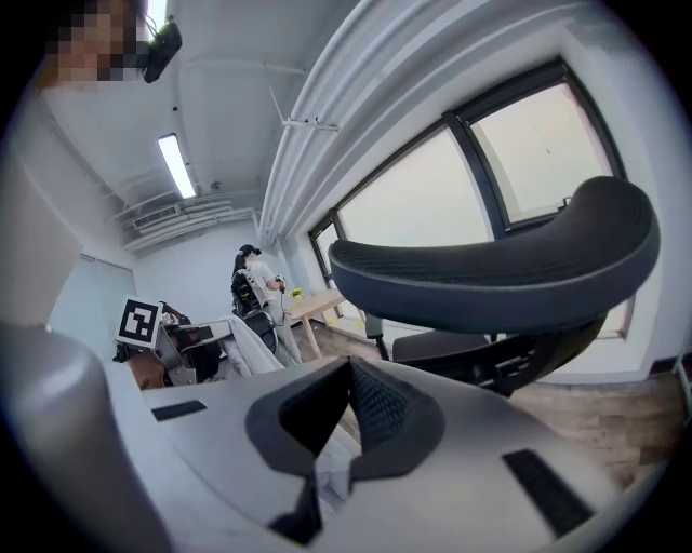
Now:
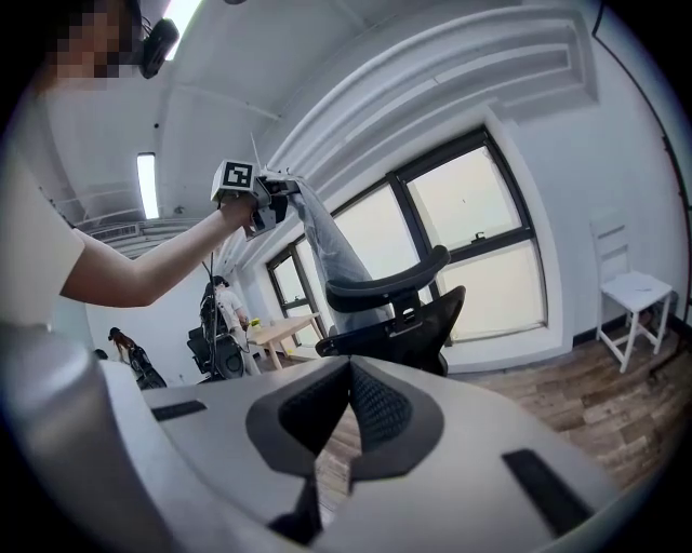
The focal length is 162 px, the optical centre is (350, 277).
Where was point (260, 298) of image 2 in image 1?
[302, 268]
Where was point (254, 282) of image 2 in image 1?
[297, 252]
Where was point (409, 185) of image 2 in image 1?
[473, 127]
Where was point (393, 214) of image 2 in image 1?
[455, 165]
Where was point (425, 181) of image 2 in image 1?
[492, 124]
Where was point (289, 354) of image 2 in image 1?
[329, 325]
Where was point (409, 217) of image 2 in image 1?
[477, 169]
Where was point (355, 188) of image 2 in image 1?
[403, 134]
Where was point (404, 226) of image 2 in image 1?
[471, 181]
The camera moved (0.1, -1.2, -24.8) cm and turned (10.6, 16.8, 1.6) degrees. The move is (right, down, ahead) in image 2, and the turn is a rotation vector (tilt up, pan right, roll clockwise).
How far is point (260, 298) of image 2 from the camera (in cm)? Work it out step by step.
Match in image 1: (302, 268)
Lens distortion: too large to triangulate
Estimated depth ≈ 268.4 cm
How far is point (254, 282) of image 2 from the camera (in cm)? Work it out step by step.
Match in image 1: (297, 252)
Lens distortion: too large to triangulate
Estimated depth ≈ 267.7 cm
